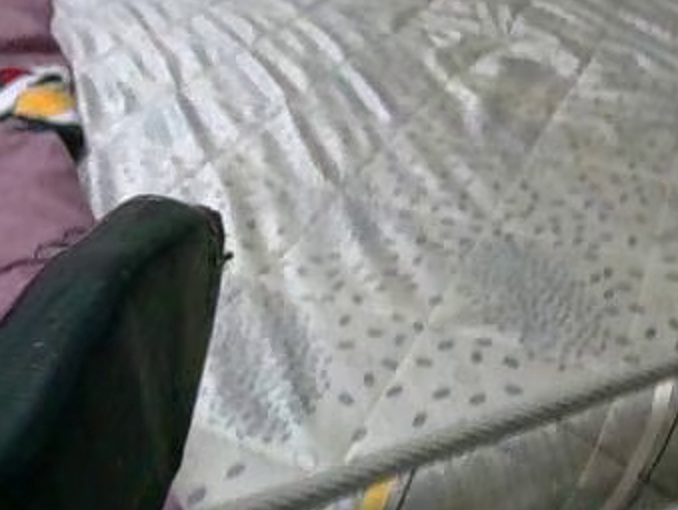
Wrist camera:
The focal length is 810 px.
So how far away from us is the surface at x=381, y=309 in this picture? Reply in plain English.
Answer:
The depth at the surface at x=381, y=309 is 16.8 inches.
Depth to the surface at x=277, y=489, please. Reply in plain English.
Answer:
The surface at x=277, y=489 lies at roughly 13.3 inches from the camera.
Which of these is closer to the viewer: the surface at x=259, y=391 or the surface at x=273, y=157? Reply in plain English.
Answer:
Comparing how far the surface at x=259, y=391 and the surface at x=273, y=157 are from the camera, the nearer is the surface at x=259, y=391.
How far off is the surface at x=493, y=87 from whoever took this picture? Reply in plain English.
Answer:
The surface at x=493, y=87 has a depth from the camera of 26.0 inches.
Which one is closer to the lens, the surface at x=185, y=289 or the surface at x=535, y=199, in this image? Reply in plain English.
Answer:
Out of the surface at x=185, y=289 and the surface at x=535, y=199, closest to the camera is the surface at x=185, y=289.
